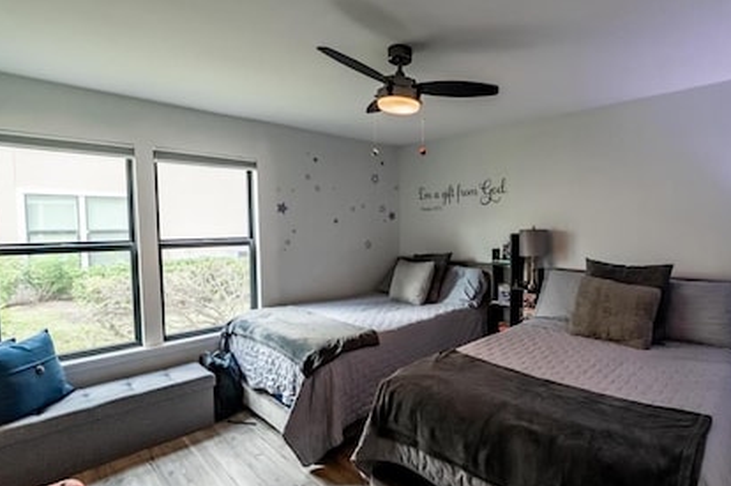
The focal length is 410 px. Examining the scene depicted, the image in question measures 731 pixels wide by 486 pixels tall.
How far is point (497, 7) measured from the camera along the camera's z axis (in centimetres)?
171

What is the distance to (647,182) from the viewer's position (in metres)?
2.75

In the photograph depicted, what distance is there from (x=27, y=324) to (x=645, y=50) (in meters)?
4.15

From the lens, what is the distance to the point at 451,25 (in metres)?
1.89

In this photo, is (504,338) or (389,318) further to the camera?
(389,318)

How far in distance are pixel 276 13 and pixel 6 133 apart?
6.87ft

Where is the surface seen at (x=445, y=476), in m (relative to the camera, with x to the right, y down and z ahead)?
(0.35, 0.97, 1.65)

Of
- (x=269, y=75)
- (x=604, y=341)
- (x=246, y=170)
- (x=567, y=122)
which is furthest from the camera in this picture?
(x=246, y=170)

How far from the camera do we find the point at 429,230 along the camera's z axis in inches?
178

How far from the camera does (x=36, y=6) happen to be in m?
2.07

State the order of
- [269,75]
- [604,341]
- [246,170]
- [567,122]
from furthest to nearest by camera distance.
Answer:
[246,170], [567,122], [269,75], [604,341]

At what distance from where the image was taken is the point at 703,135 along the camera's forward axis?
2445 mm

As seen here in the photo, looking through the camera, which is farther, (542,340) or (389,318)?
(389,318)

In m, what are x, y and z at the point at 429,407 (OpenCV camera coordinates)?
(0.30, 0.71, 1.74)

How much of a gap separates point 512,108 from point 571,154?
2.12ft

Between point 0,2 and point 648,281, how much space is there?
11.8 ft

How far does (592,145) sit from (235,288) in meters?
3.33

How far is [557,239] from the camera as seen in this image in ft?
10.9

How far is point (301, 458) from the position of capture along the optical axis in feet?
8.21

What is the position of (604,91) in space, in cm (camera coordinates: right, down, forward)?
(171, -108, 263)

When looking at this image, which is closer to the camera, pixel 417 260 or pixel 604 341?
pixel 604 341

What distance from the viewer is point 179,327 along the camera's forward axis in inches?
144

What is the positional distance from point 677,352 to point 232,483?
261 cm
